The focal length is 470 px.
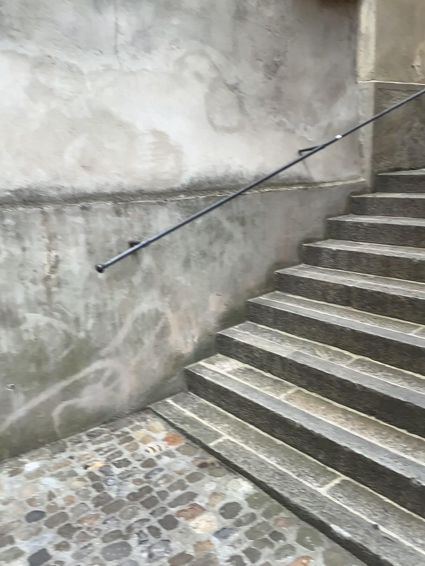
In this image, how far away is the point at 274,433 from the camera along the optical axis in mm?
2482

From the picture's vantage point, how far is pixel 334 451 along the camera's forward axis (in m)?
2.20

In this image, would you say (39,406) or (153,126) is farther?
(153,126)

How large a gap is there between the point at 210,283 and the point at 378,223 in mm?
1382

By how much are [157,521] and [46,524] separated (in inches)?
18.3

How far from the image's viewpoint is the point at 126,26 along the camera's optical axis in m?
2.80

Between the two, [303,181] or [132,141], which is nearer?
[132,141]

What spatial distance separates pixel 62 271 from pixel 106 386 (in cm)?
75

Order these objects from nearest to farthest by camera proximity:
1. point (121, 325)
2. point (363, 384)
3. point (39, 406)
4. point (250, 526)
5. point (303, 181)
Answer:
point (250, 526)
point (363, 384)
point (39, 406)
point (121, 325)
point (303, 181)

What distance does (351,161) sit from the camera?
4121 mm

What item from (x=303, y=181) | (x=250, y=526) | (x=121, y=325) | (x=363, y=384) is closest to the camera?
(x=250, y=526)

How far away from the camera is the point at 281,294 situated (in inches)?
132

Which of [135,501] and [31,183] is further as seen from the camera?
[31,183]

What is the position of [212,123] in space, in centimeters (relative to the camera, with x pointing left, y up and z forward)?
(-1, 106, 326)

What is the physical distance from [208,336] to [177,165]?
46.1 inches

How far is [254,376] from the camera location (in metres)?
2.87

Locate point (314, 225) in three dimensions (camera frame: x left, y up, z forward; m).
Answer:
(-0.84, 0.42, 3.86)

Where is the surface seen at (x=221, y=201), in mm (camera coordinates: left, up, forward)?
(-68, 525, 3277)

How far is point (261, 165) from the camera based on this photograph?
3539mm

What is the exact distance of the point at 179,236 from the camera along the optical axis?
309 cm

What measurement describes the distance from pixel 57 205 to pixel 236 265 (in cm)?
136

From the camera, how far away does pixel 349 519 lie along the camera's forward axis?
6.36 ft

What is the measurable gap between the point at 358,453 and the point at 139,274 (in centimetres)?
159
